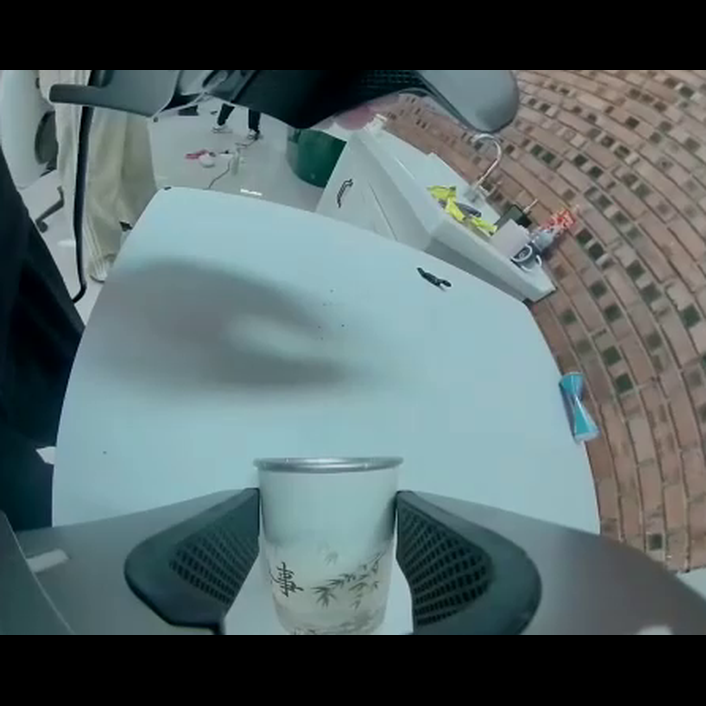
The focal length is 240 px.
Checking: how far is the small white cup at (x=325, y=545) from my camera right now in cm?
7.9
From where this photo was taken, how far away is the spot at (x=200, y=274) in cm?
17.0
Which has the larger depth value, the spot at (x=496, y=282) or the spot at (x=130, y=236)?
spot at (x=496, y=282)
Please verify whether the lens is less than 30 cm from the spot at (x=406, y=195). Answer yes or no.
No
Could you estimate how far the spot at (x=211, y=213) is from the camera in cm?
21.3
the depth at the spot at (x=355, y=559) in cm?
8.1
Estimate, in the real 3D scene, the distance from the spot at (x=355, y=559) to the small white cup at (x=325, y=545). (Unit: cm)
1.6
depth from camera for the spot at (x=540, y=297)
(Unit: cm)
65.4
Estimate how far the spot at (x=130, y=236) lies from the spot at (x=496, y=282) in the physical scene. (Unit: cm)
73.4
